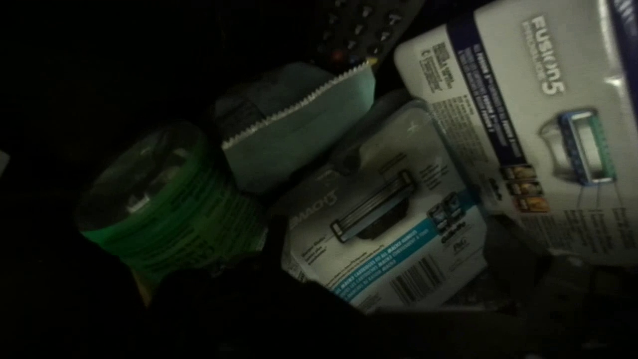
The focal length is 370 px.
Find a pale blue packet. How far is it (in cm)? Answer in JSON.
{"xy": [304, 125], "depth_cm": 17.0}
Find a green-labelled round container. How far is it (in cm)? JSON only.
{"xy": [189, 224], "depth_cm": 15.2}
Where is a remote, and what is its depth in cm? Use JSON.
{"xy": [368, 25], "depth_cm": 17.0}
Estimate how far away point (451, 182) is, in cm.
19.6
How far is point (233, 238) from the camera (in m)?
0.167
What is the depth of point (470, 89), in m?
0.166
